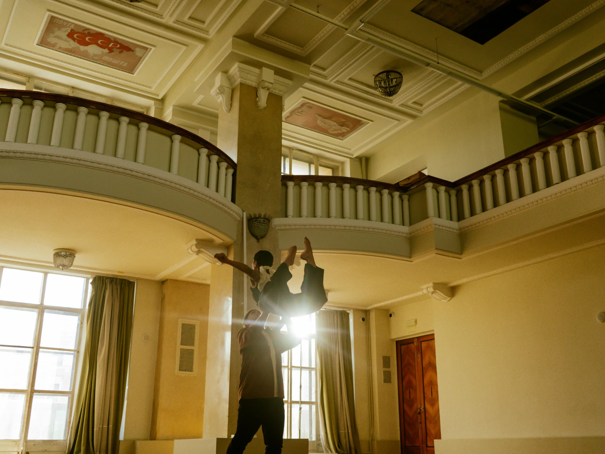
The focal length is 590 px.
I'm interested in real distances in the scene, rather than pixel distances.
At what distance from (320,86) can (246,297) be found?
4.90 metres

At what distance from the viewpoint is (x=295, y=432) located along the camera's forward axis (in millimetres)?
12181

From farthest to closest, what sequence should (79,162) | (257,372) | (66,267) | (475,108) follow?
(475,108) → (66,267) → (79,162) → (257,372)

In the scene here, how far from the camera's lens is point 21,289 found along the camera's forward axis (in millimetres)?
10501

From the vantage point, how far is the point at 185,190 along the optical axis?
7.81m

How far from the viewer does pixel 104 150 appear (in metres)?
7.47

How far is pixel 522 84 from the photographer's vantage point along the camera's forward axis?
425 inches

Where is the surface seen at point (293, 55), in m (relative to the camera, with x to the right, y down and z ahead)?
(-0.14, -2.86, 9.93)

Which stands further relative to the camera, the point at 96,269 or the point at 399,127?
the point at 399,127

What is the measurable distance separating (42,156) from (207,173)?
221cm

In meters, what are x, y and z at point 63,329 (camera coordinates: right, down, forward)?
(-4.22, 1.81, 10.66)

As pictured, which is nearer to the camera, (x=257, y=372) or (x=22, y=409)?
(x=257, y=372)

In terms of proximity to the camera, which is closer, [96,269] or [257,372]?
[257,372]

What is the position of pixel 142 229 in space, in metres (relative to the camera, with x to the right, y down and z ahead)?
(-2.23, 0.03, 8.38)

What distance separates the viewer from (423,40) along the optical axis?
10248mm

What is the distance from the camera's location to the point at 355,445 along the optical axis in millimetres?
12187

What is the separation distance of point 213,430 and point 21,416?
3826mm

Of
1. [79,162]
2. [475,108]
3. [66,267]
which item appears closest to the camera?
[79,162]

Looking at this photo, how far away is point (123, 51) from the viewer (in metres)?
10.4

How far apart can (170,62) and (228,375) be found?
5793 mm

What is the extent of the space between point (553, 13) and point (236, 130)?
5.49 metres

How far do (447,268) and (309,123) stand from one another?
173 inches

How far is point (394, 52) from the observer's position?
31.6 ft
